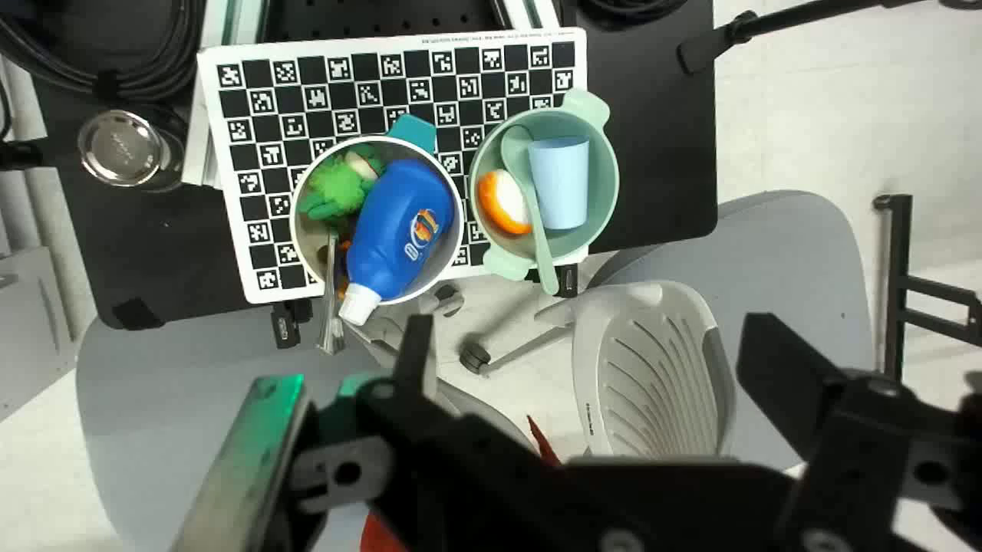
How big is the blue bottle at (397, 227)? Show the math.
Physical size ≈ 14.2 cm
Edge pixels: (339, 315), (434, 172)
Size in pixels = √((434 − 339)² + (315 − 172)²) = 172 px
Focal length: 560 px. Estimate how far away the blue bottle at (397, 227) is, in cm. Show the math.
Depth = focal length × physical size ÷ size in pixels = 560 × 14.2 ÷ 172 = 46.2 cm
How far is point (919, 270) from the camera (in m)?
1.799
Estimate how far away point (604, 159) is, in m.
0.512
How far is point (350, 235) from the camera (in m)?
0.505
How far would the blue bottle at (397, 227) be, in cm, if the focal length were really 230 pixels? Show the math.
Depth = focal length × physical size ÷ size in pixels = 230 × 14.2 ÷ 172 = 19.0 cm
